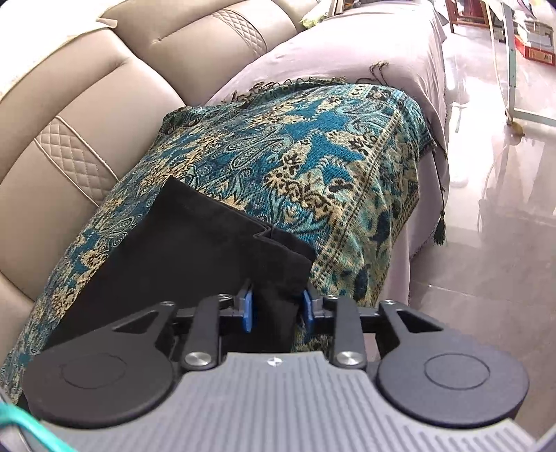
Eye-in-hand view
sensor-to-glossy tiled floor at (487, 243) distance	18 inches
distance to the surface at (423, 144) minus distance to the pants at (195, 243)	3 inches
the mauve cover at (348, 52) distance to camera	17 inches
the surface at (380, 159) depth	8 inches
direct distance the pants at (195, 243)–the glossy tiled floor at (487, 243)	24 inches
range to the surface at (94, 221)	14 inches
more remote of the surface at (235, 158) and the surface at (181, 131)	the surface at (181, 131)
the surface at (454, 120) depth from viewpoint	31 inches
